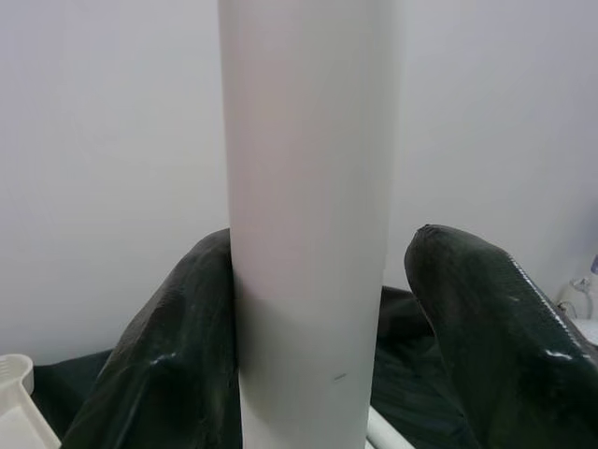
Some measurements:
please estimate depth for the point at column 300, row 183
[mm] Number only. 69
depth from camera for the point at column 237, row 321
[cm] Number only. 8.0
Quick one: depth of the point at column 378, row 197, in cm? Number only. 7.7
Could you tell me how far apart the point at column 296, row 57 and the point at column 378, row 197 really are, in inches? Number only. 1.2
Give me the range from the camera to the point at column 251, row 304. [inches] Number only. 3.0
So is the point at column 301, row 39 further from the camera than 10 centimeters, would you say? No
